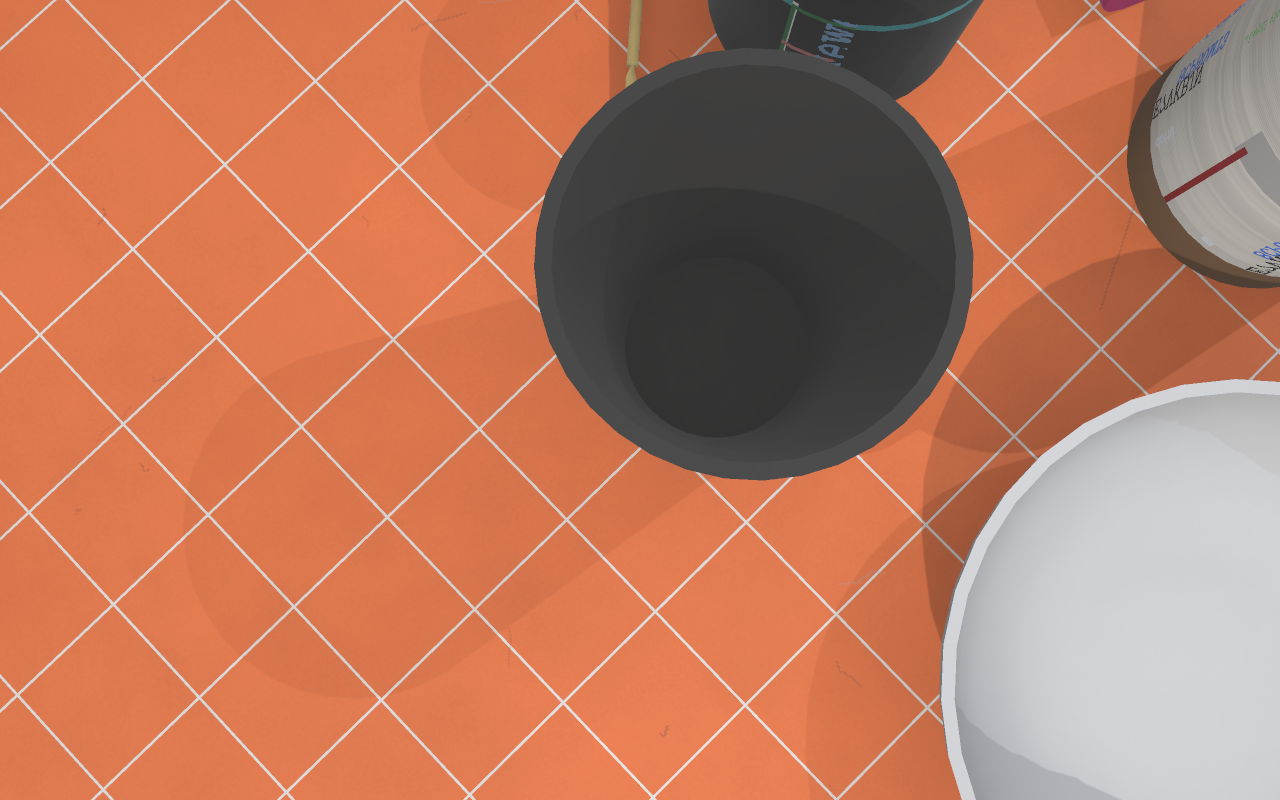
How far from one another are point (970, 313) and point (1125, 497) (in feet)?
0.196

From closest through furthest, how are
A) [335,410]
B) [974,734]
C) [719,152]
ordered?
[719,152]
[974,734]
[335,410]

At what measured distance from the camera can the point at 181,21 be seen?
326 mm

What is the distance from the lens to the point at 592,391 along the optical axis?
8.17 inches

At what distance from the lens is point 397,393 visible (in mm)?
316

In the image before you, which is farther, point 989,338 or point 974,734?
point 989,338

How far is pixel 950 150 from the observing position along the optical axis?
0.322m

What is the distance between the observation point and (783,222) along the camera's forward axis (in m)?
0.280

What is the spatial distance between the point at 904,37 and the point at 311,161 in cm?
15.5

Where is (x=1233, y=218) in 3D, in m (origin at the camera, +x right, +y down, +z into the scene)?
(0.138, -0.042, 0.284)

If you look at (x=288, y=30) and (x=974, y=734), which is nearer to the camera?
(x=974, y=734)

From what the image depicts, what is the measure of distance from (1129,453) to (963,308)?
11.3cm

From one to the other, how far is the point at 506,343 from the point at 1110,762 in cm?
18.4

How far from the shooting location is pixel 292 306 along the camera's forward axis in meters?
0.318

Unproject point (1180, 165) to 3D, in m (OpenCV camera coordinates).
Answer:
(0.129, -0.056, 0.293)

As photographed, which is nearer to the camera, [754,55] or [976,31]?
[754,55]

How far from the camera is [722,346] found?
31.3cm

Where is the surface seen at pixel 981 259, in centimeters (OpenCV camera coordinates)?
(8.9, -3.7, 31.9)

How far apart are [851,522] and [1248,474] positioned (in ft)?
0.320

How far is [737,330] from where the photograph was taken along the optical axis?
313 millimetres

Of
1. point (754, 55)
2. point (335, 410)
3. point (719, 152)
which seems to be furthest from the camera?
point (335, 410)

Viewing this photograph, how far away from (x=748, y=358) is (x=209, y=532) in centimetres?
14.4

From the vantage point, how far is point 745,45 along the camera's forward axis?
30.2 cm
